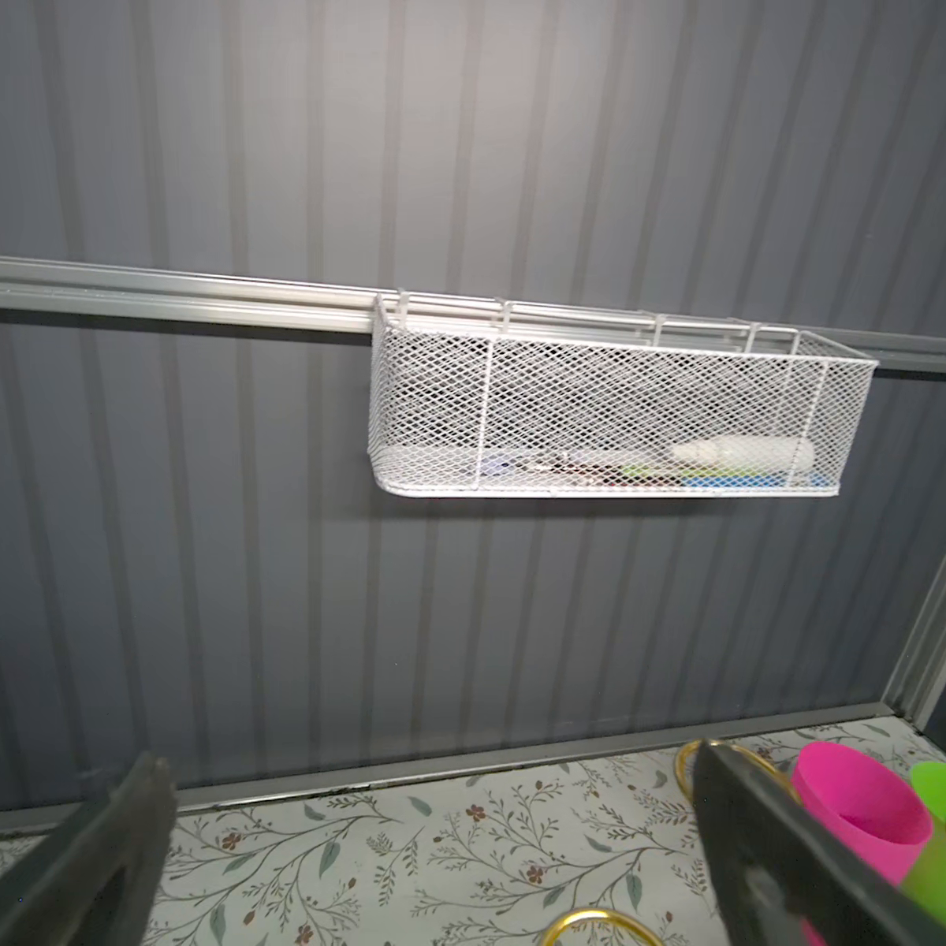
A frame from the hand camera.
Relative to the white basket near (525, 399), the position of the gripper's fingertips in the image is lower.
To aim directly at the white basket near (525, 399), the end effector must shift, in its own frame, down.
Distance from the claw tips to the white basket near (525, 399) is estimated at 0.288 metres.
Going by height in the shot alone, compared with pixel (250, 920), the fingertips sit higher.
